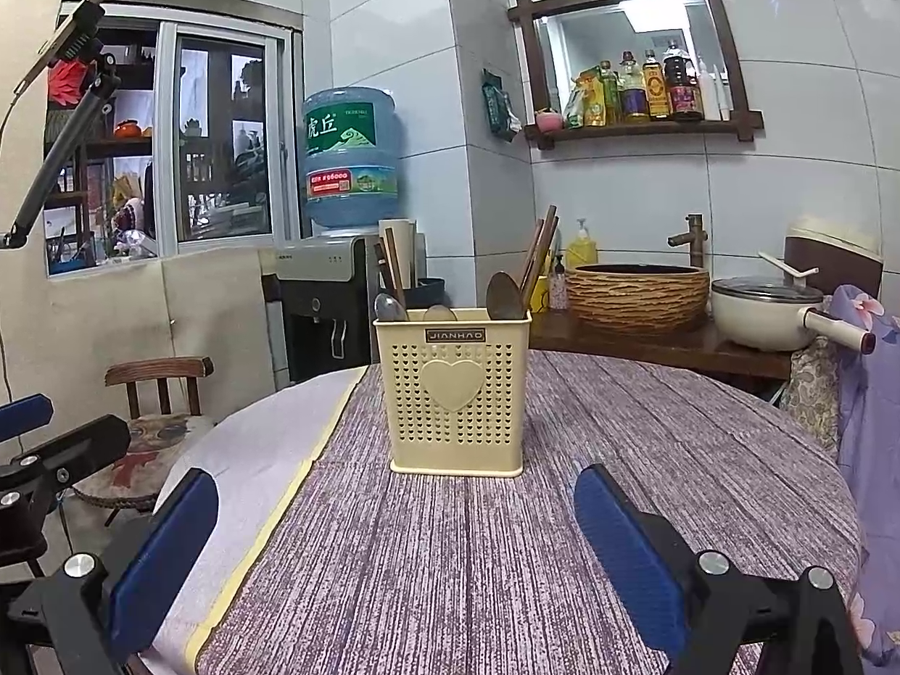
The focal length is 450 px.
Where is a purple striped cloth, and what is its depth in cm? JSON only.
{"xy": [423, 644], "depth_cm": 22.1}
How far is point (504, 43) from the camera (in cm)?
119.8
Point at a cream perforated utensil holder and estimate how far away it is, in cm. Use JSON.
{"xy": [456, 379], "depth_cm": 39.9}
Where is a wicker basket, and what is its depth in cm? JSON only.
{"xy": [617, 297], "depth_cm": 88.4}
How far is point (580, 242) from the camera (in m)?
1.249
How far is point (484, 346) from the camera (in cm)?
38.5
